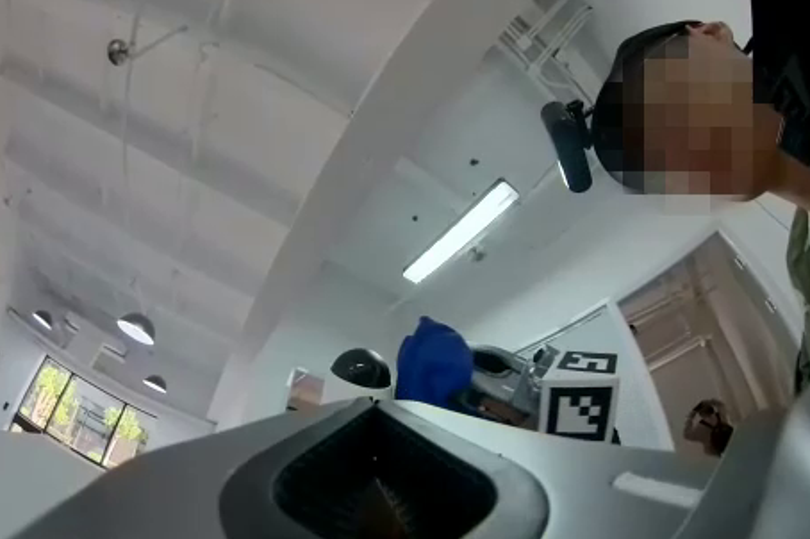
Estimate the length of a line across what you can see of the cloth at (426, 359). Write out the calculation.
Actual span ≈ 7.9 cm
Edge pixels: (399, 355), (473, 368)
Span in the image = sqrt((473 - 399)^2 + (368 - 355)^2) = 75 px
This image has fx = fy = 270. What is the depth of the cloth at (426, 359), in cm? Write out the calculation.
Distance from the camera = focal length * actual span / span in the image = 270 * 7.9 / 75 = 28.4 cm
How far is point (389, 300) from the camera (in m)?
3.86
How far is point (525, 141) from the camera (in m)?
2.10
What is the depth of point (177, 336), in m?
4.21
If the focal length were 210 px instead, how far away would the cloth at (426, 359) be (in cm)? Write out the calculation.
Distance from the camera = focal length * actual span / span in the image = 210 * 7.9 / 75 = 22.1 cm
